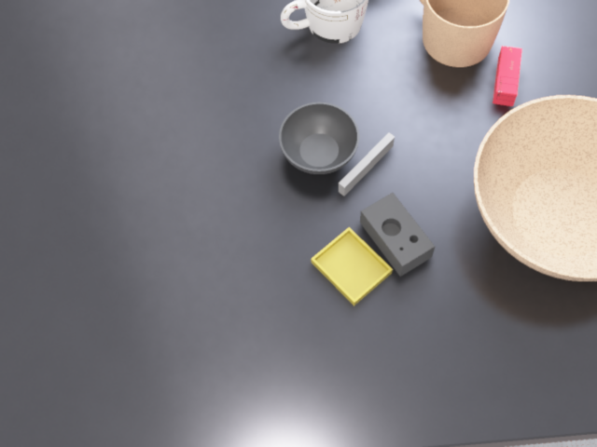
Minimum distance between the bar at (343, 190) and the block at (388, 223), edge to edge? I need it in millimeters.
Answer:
37
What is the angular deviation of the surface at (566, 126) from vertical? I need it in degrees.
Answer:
36
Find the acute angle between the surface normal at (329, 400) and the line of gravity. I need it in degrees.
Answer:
0
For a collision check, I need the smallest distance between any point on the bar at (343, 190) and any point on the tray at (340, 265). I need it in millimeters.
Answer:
45
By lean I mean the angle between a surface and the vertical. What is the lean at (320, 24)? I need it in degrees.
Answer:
6
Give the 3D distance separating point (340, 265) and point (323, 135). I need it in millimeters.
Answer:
168
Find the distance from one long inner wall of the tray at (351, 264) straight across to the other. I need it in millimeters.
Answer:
52
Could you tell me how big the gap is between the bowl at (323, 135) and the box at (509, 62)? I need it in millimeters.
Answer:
173
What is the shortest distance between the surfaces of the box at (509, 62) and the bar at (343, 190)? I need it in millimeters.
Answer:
135
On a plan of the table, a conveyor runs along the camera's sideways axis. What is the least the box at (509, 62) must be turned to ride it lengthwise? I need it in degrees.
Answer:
79
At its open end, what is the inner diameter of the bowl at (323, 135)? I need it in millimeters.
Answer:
87
